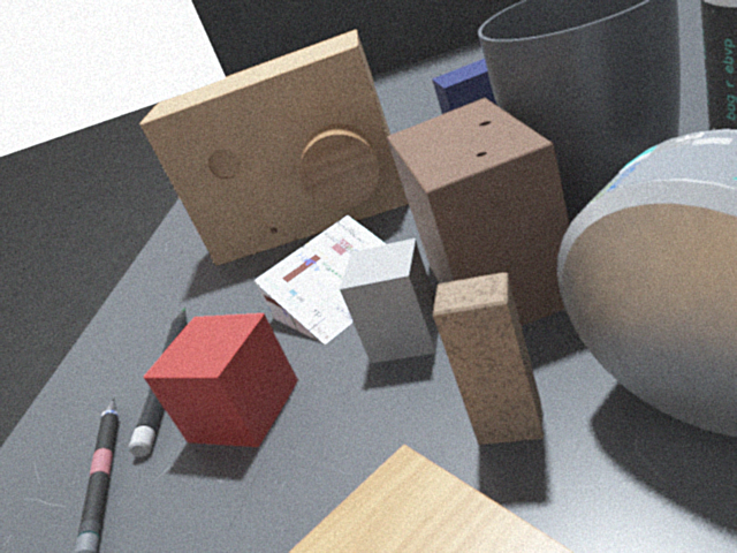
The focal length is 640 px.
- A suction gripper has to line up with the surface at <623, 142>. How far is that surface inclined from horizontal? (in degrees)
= 85
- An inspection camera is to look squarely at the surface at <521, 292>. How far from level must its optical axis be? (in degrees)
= 0
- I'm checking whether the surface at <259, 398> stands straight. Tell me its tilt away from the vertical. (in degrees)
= 0
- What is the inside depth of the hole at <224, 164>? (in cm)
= 0.4
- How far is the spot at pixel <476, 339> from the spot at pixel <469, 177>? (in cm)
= 6.5
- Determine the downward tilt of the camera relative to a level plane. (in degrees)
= 29
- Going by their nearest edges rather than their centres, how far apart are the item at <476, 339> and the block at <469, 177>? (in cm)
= 3.9
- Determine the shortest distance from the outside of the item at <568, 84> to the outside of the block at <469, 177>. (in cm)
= 0.6
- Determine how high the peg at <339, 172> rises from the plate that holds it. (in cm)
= 1.9
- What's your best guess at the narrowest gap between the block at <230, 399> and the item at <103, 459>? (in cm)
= 3.3
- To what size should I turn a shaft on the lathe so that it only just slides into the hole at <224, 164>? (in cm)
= 1.9
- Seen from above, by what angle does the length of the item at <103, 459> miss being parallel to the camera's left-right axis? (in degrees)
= 76
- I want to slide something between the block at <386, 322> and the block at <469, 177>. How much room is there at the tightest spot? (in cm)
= 0.6
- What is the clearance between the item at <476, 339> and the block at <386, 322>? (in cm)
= 4.2
